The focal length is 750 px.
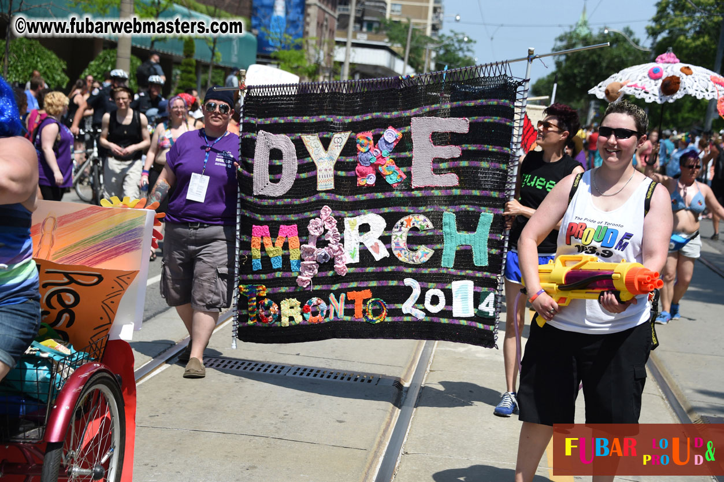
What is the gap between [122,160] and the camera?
9445mm

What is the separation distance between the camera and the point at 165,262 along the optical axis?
5.56 m

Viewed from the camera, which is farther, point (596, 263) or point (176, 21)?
point (176, 21)

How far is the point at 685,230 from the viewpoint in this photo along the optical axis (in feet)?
27.3

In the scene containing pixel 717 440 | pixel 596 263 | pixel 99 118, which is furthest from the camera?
pixel 99 118

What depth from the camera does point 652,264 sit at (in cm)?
310

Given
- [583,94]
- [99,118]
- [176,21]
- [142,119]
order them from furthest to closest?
[583,94] > [176,21] > [99,118] > [142,119]

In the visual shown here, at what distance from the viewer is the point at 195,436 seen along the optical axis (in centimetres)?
431

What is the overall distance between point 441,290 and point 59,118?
20.4 ft

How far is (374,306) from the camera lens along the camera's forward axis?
5156mm

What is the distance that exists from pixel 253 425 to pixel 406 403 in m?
1.15

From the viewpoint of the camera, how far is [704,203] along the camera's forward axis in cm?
855

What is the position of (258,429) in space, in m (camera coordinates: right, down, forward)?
(-0.62, 1.13, 4.50)

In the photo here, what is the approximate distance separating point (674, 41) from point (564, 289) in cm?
5083

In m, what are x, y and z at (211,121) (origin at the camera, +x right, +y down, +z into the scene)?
(-1.09, -0.87, 5.45)

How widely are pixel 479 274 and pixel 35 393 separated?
2895 millimetres

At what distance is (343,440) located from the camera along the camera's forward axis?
14.5 ft

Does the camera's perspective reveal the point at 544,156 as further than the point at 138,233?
Yes

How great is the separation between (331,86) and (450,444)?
2.51 metres

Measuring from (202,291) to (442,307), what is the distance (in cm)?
173

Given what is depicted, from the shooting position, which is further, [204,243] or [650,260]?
[204,243]

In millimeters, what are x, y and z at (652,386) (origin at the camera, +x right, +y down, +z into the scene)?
(2340, 1177, 6074)

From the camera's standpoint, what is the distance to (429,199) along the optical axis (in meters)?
5.01
